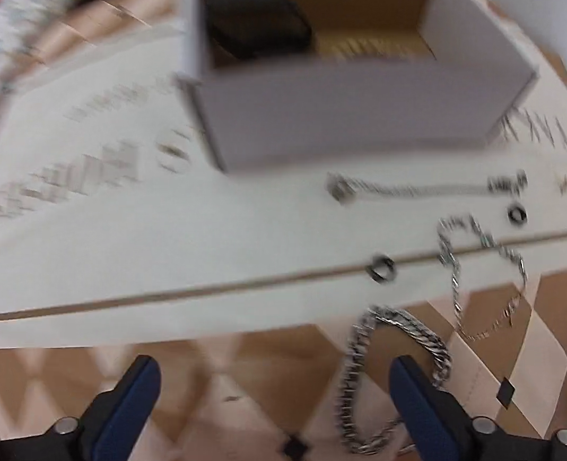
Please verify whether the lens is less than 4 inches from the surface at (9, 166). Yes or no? no
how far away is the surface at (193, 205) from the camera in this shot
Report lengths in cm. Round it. 17 centimetres.
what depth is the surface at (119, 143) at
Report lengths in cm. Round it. Somewhere near 19 centimetres.
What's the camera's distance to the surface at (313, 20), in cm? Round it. Close to 21 centimetres.
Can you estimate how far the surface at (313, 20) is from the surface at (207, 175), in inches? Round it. Somewhere around 6 inches.
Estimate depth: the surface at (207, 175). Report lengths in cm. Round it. I'd estimate 18 centimetres.
